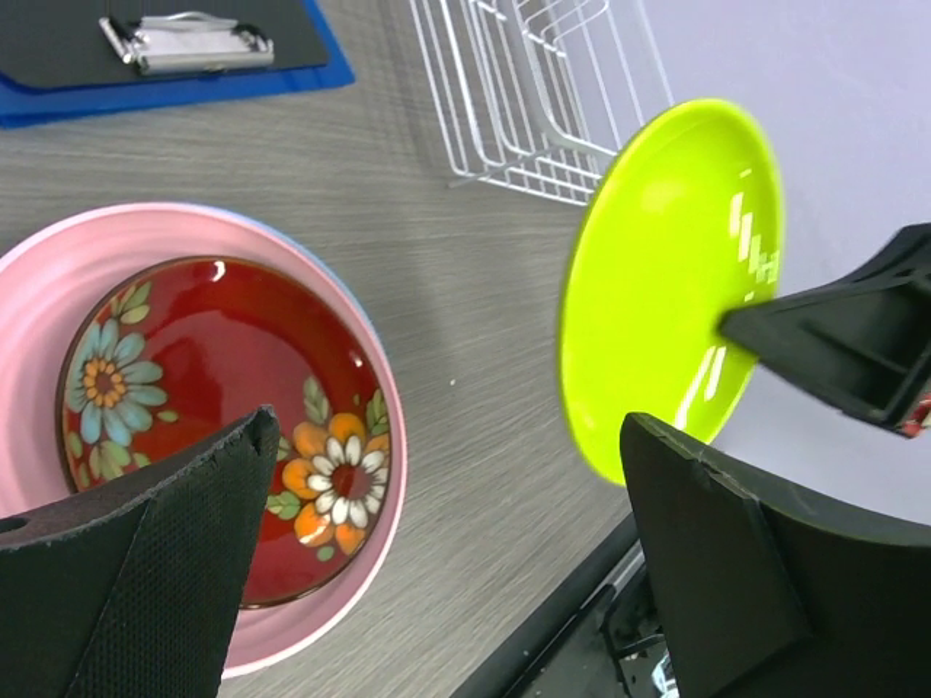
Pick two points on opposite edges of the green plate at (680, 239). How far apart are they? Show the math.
Real size ≈ 14.5 cm
Edges: (613, 482), (722, 102)
Apparent size = sqrt((722 - 613)^2 + (482 - 102)^2) = 395 px
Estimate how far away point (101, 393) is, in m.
0.213
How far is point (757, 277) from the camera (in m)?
0.261
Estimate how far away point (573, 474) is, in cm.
49.6
